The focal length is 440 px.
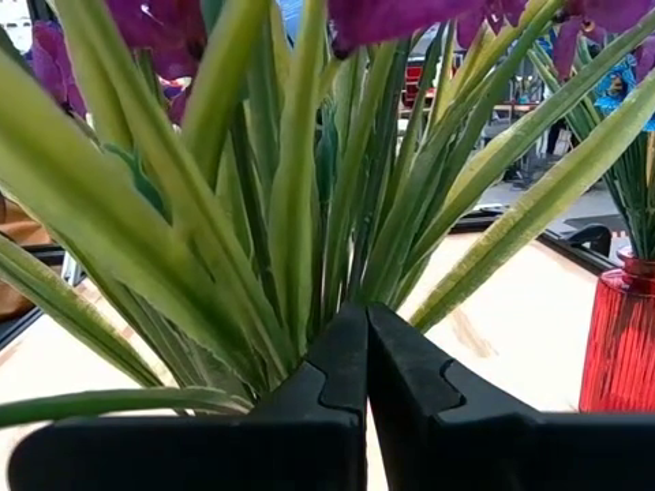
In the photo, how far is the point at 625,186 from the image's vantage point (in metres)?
0.297

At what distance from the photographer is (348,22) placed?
0.092 meters

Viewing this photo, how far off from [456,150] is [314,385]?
0.080 meters

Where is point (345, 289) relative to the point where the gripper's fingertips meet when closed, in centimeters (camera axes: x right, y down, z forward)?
(-0.5, -0.7, 1.2)

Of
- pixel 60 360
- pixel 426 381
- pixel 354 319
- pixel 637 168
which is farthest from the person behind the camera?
pixel 60 360

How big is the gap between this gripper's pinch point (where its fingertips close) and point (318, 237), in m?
0.025

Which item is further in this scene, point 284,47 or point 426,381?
point 284,47

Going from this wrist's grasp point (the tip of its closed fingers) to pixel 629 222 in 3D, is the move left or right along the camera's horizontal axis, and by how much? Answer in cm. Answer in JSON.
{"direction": "right", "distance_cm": 20.1}

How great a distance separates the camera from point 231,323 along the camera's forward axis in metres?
0.108

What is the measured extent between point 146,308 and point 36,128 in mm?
49

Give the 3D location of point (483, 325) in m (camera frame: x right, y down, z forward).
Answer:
(0.178, 0.091, 0.503)

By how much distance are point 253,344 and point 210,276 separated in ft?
0.070

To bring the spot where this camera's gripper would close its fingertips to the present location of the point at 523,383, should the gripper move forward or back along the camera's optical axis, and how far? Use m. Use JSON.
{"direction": "forward", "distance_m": 0.294}

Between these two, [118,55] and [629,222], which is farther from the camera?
[629,222]

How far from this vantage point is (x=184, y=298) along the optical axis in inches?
3.98

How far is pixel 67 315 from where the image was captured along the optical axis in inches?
4.36

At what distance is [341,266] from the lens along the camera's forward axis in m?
0.118

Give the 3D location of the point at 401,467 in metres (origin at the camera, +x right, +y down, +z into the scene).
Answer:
(0.012, 0.037, 0.074)

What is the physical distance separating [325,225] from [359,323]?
0.034m

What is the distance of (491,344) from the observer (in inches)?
18.33

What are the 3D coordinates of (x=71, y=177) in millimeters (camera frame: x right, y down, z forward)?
(-49, -13, 84)

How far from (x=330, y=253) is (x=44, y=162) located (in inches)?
2.60

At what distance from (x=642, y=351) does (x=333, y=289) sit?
310 millimetres

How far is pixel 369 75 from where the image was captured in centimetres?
10.6

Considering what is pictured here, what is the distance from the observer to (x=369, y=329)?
0.293ft

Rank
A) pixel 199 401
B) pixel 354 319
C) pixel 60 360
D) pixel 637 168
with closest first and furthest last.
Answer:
pixel 354 319 → pixel 199 401 → pixel 637 168 → pixel 60 360

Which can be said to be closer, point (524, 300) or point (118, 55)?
point (118, 55)
